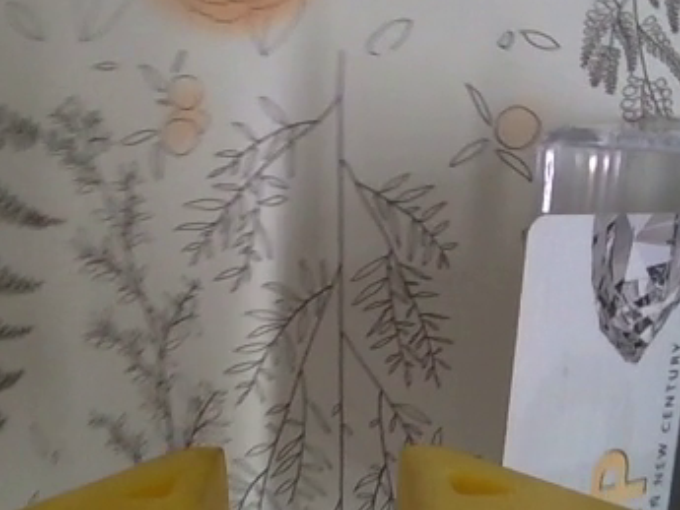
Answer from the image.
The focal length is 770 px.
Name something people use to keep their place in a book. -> A bookmark
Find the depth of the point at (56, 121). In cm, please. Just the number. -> 18.7
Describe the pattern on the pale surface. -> It has dark, sketch-like drawings of leafy branches and ferns, with a few peach-coloured round shapes.
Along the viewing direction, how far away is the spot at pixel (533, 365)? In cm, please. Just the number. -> 10.7
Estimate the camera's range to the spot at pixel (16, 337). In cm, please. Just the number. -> 20.0
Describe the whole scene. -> A pale surface printed with botanical drawings fills most of the view. On the right are a clear, shiny object and a white card with a picture of a cut gem and some lettering. Two yellow gripper fingers show at the bottom edge.
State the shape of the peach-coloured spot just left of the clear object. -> Round
